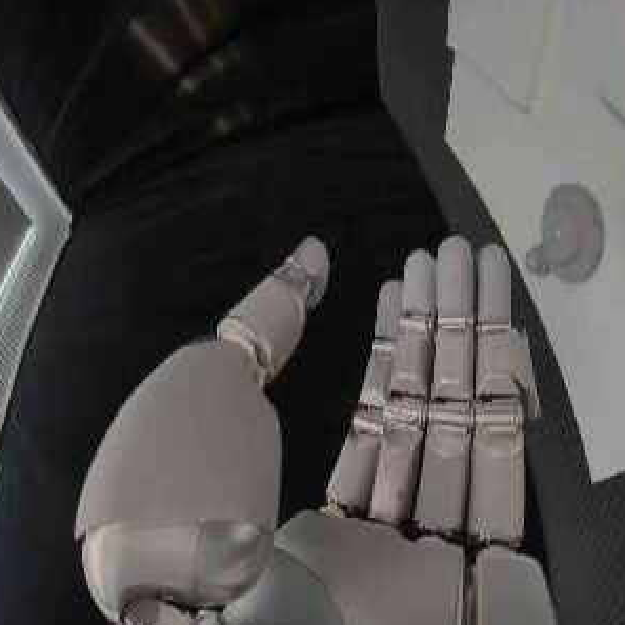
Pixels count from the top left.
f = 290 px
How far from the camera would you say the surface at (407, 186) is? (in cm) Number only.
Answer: 100.5
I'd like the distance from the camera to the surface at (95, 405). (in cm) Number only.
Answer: 81.7
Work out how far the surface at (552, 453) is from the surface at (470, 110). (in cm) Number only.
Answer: 29.2
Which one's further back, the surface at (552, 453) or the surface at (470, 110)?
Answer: surface at (470, 110)
